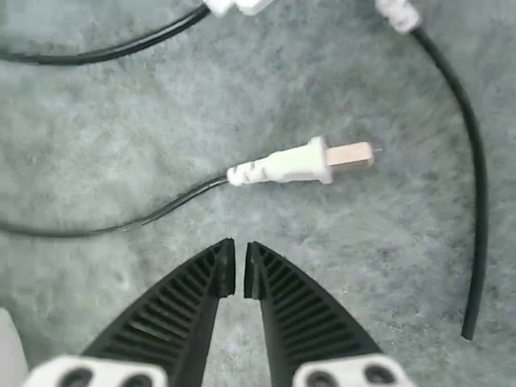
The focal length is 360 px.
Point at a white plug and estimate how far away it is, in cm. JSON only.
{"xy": [310, 161], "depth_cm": 12.4}
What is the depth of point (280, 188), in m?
0.15
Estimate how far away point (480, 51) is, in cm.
13.6
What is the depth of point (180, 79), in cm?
14.4
